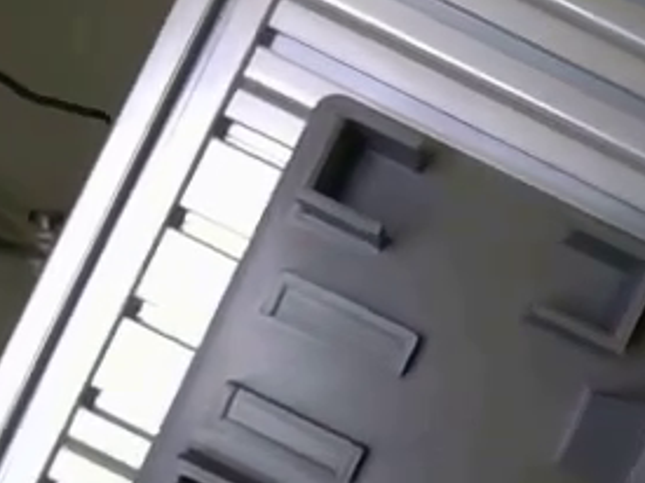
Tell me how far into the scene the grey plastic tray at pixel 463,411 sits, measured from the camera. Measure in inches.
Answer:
14 in
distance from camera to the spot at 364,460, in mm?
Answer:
348 mm
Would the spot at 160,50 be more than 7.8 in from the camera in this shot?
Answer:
yes
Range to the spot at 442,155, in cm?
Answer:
36 cm
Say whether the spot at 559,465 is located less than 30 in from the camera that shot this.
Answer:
yes
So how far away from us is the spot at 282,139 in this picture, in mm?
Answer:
375 mm
